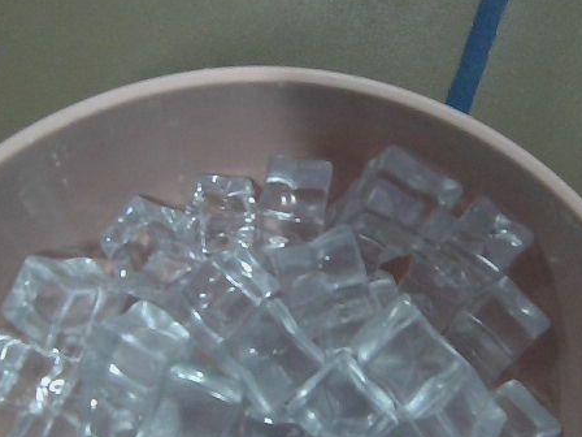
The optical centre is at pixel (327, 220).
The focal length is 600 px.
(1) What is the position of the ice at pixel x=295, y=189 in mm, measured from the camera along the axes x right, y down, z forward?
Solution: (-10, -9, 181)
